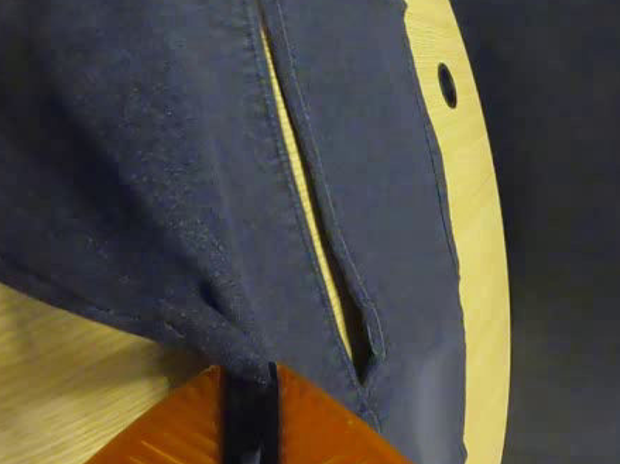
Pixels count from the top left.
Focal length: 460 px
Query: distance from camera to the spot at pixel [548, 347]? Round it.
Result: about 71 centimetres
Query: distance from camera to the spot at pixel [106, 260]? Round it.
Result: about 16 centimetres
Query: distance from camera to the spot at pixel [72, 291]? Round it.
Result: about 15 centimetres
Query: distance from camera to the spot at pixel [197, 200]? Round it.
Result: about 19 centimetres
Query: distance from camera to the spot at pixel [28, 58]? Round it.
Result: about 13 centimetres
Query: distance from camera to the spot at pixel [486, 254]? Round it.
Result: about 63 centimetres
